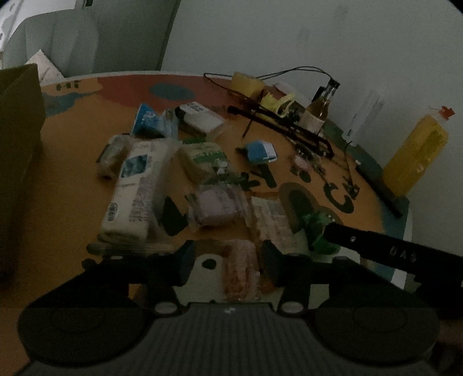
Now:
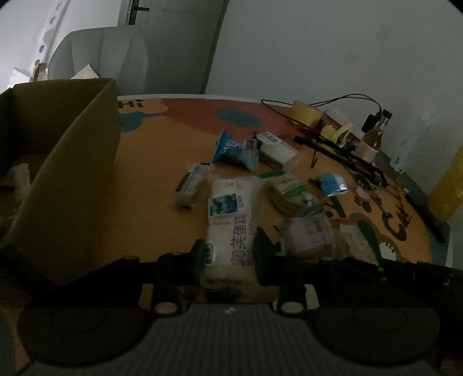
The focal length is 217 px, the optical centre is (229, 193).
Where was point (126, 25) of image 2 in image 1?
[83, 7]
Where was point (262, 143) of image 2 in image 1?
[185, 113]
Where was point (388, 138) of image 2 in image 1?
[341, 111]
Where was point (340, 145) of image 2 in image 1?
[281, 115]
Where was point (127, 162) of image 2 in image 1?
[53, 142]
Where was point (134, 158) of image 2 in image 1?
[60, 137]
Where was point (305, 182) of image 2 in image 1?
[229, 150]
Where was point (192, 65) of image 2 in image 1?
[147, 44]
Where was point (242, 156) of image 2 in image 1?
[160, 126]
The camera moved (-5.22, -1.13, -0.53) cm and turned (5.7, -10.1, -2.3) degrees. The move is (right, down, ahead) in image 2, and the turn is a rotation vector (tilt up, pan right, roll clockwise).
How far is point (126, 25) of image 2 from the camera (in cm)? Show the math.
Match in image 1: (83, 7)
Lens distortion: too large to triangulate
Depth ≈ 112.5 cm
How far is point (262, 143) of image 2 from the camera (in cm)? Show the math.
Match in image 1: (185, 113)
Lens distortion: too large to triangulate
Depth ≈ 29.5 cm
